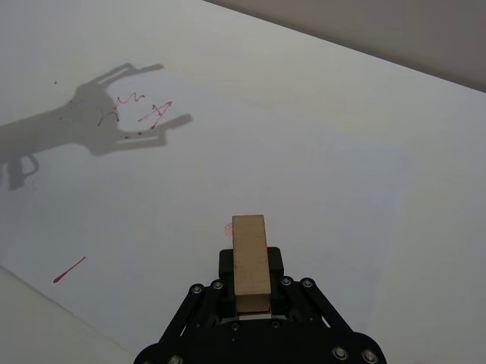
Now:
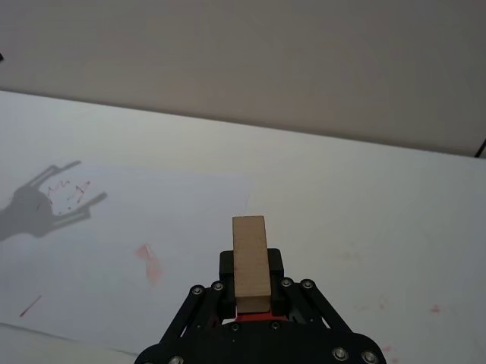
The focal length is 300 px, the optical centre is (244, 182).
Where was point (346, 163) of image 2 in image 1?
out of view
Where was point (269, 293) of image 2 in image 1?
moved
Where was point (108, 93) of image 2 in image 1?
out of view
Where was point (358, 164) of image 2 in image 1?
out of view
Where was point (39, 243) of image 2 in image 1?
[96, 164]
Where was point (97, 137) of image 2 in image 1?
[189, 38]
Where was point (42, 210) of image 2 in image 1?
[106, 120]
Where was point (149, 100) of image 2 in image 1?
[264, 2]
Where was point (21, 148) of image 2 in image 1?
[94, 33]
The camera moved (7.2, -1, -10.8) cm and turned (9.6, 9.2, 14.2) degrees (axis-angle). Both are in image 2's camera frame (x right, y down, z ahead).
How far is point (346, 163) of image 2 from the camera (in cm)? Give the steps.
Same point in image 1: out of view, so can't triangulate
Estimated depth ≈ 37.2 cm
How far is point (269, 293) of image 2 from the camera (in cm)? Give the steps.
Same point in image 1: it moved, so can't triangulate
Estimated depth ≈ 14.4 cm
